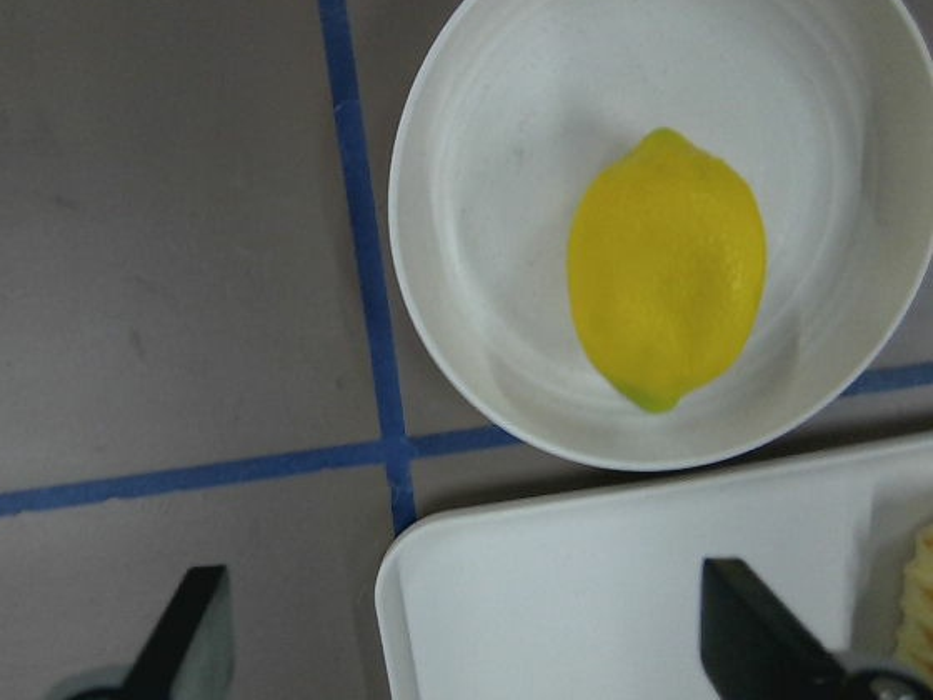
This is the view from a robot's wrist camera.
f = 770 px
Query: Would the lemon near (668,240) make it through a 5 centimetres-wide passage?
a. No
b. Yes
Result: a.
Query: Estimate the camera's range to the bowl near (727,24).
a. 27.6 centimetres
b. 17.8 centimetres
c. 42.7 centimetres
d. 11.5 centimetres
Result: a.
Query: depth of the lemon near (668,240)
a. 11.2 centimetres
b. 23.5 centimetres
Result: b.
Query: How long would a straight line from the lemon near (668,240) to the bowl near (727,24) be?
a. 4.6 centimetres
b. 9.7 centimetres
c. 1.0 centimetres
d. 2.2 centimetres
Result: b.
